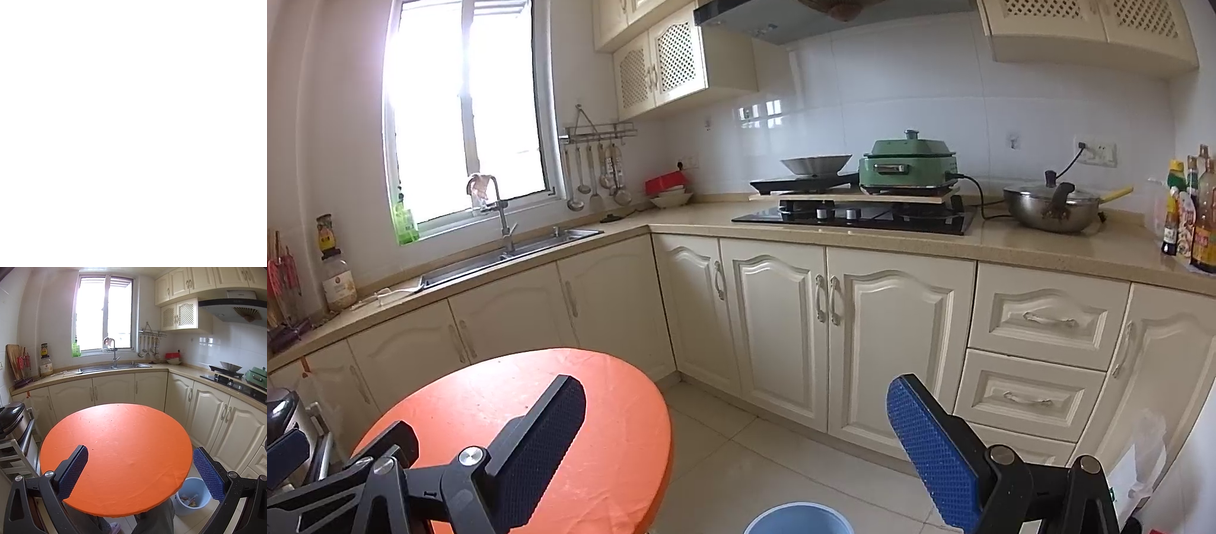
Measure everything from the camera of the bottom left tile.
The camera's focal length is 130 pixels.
How far is the surface at [250, 409] from me, looking through this camera? (in cm)
Its depth is about 66 cm.
Please tell me the depth of the surface at [208, 317] as seen from the camera. (in cm)
The depth is 123 cm.
How far does the surface at [115, 402] lie from the point of view of this shot? (in cm)
145 cm from the camera.
what depth is the surface at [94, 326] at
(in cm)
Its depth is about 159 cm.
Need depth of the surface at [151, 380] from the camera. (in cm)
The camera is 150 cm from the surface at [151, 380].
